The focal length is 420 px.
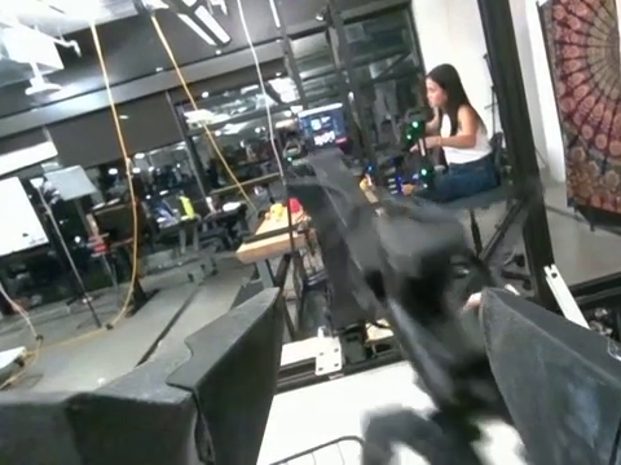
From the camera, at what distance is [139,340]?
3486 millimetres

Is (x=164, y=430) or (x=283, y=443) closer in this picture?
(x=164, y=430)

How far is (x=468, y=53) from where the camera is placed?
14.186 feet

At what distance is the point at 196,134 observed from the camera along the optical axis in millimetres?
4248

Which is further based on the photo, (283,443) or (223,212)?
(223,212)

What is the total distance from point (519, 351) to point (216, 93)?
14.619ft

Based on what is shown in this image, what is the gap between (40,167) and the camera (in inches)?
170.03

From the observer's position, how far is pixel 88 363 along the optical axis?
3316 mm

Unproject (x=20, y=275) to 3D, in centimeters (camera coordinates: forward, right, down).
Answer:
(429.8, -283.2, 42.6)

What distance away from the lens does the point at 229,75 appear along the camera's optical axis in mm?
4187

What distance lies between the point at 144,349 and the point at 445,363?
3.397 metres

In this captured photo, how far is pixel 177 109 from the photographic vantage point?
13.797ft

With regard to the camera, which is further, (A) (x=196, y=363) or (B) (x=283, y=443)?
(B) (x=283, y=443)

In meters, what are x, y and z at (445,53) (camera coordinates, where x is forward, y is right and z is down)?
(4.407, 1.456, -1.928)

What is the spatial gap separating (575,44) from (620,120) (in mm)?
593

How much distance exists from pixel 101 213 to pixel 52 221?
23.94 inches

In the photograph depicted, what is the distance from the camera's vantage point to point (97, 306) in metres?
4.502

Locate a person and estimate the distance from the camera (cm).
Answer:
(454, 129), 249.7 cm
